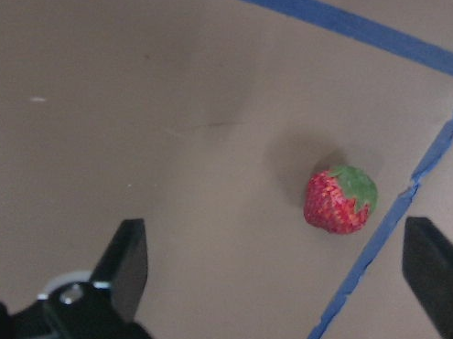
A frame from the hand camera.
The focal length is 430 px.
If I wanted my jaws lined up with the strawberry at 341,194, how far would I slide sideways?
1.3 in right
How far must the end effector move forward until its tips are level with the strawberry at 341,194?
about 1.3 in
